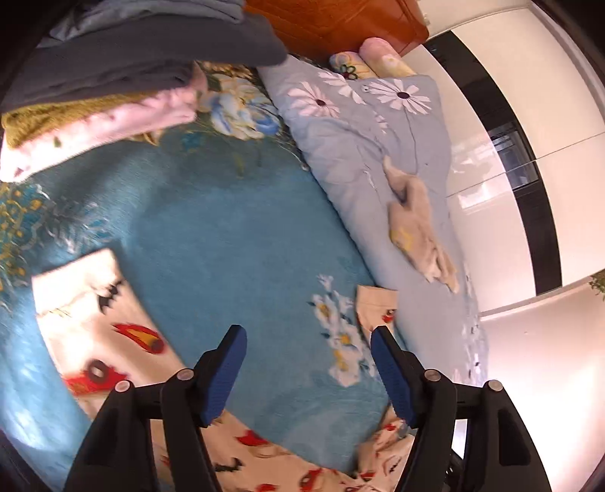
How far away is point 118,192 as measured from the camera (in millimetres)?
178

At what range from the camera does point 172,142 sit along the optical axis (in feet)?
0.78

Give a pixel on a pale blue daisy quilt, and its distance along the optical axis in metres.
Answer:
[362, 151], 0.451 metres

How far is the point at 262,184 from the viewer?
0.32m

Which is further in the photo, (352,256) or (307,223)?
(352,256)

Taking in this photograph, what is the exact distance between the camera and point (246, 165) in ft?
1.01

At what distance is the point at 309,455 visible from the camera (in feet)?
0.74

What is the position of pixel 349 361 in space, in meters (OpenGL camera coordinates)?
(0.066, -0.148, -0.324)

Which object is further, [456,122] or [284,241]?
[456,122]

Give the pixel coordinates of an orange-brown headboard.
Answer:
[340,22]

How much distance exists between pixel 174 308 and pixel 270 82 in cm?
47.8

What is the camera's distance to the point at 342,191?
0.41 metres

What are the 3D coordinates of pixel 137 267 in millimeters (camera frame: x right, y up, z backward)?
(-162, -3, -179)

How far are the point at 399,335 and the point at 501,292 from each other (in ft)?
5.38

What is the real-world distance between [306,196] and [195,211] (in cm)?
19.3

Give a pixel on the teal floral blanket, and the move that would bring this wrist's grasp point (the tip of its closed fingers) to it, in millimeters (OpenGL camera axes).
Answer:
(226,235), offset (-93, 68, -128)

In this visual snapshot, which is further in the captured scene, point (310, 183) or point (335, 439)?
point (310, 183)

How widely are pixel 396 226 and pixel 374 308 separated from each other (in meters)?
0.19

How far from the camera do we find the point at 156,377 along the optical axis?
16.0 centimetres

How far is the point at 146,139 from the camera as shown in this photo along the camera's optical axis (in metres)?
0.21

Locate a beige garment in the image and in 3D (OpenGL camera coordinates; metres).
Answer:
(416, 226), at (0.260, 0.087, -0.501)
